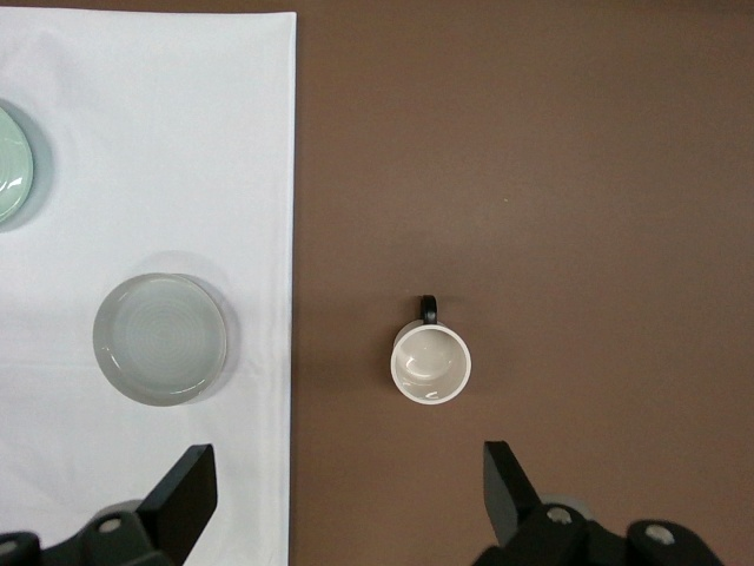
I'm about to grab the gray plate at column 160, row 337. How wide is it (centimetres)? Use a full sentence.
The breadth of the gray plate at column 160, row 337 is about 18.8 cm.
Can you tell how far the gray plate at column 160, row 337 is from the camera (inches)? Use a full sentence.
From the viewpoint of this photo, the gray plate at column 160, row 337 is 24.6 in away.
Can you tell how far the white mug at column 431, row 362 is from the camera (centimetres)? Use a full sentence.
The camera is separated from the white mug at column 431, row 362 by 62.0 cm.
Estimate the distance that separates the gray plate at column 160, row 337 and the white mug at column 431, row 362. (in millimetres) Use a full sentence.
A straight line from the gray plate at column 160, row 337 to the white mug at column 431, row 362 would be 374 mm long.
